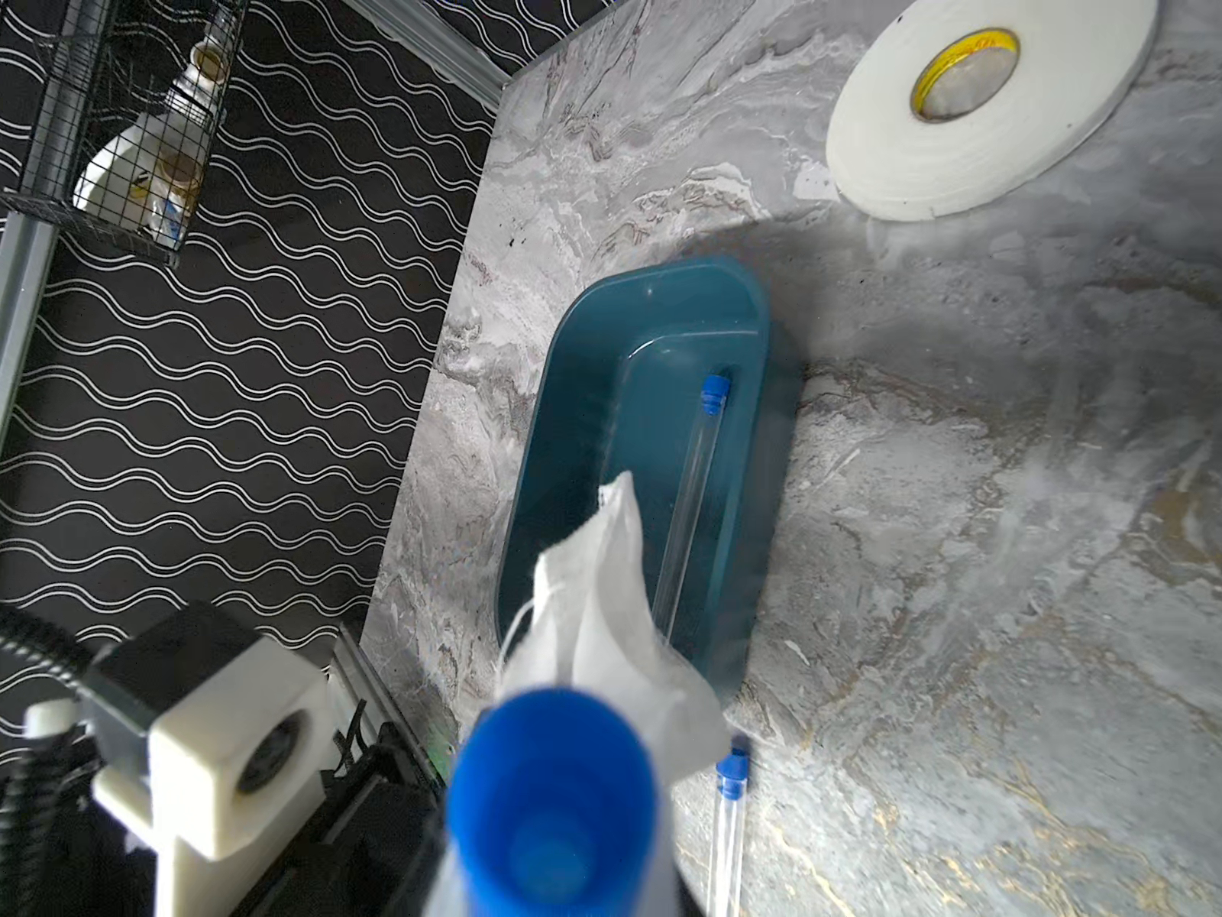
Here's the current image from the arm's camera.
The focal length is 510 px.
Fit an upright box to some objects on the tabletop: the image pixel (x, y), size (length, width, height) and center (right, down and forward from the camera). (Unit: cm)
teal plastic tray: [627, 365]; [21.5, 16.6, 6.5]; [2.3, 0.6, 31.6] cm

